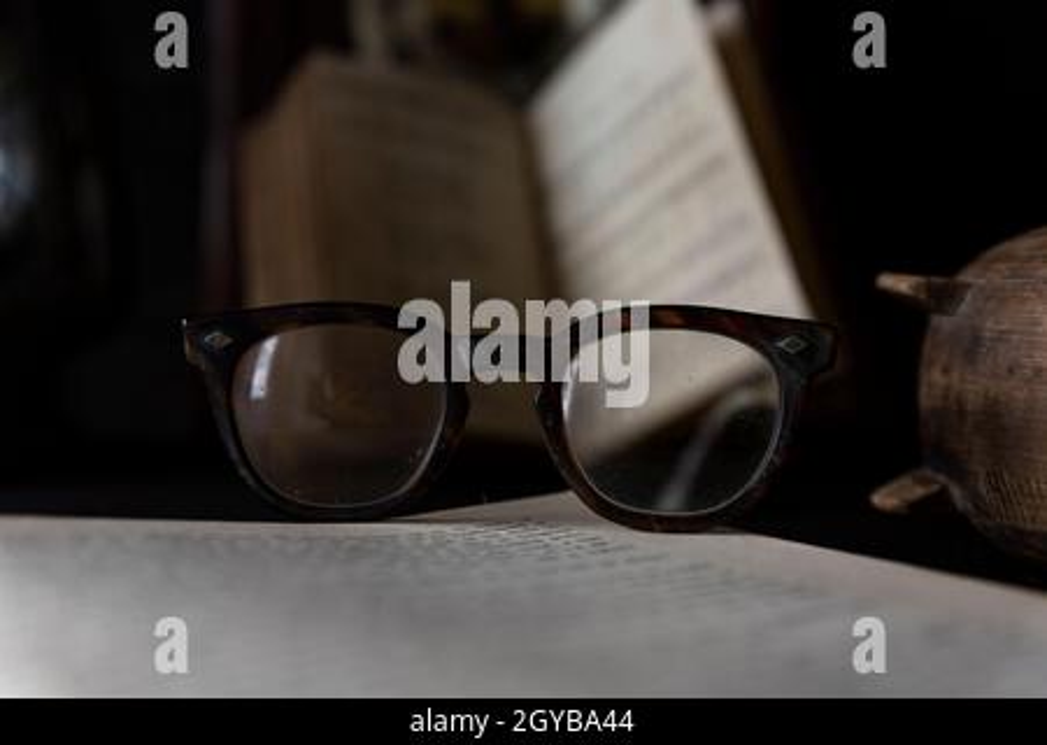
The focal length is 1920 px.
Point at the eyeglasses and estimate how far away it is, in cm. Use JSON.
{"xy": [403, 434], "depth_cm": 41.7}
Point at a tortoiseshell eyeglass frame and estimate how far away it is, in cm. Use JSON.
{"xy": [741, 327], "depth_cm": 41.0}
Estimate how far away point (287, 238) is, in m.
0.514
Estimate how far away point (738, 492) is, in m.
0.406
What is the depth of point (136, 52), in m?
0.601
